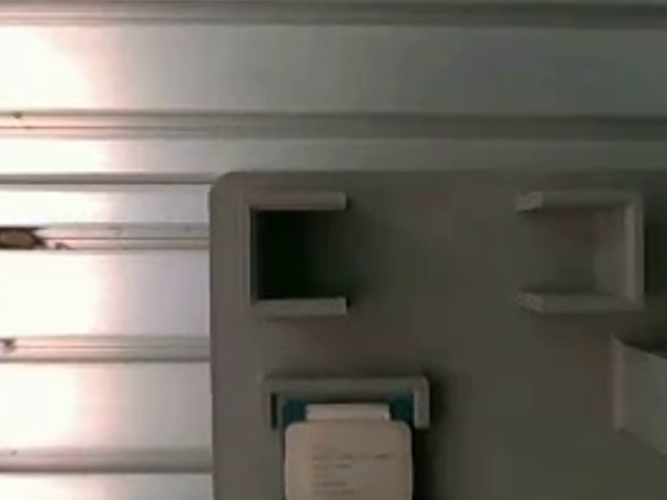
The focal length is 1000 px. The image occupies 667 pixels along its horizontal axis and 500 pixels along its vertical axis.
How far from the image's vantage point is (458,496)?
349 millimetres

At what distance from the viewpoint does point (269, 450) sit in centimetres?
34.8

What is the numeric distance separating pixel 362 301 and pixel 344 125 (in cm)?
6.2

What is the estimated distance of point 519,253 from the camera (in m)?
0.347

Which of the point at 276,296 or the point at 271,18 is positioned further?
the point at 271,18

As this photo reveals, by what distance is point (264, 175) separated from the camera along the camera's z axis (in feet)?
1.145

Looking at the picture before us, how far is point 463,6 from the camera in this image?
35.1 cm

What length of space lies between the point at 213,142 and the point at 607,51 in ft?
0.468

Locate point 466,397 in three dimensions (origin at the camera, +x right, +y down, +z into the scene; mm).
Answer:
(47, 52, 348)

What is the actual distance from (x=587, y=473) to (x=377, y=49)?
0.167 meters

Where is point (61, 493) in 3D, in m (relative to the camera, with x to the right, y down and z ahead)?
(-0.096, 0.087, 0.358)

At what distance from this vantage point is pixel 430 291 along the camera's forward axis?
347 millimetres

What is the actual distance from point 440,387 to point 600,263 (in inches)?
2.74

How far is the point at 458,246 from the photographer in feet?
1.137

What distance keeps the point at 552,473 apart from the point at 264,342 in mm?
112

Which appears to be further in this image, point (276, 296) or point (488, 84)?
point (488, 84)

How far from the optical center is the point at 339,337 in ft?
1.140

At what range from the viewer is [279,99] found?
1.154 ft

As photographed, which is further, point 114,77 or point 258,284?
point 114,77

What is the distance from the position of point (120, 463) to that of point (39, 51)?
0.483ft

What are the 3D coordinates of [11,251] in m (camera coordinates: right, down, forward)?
(-0.113, 0.001, 0.354)
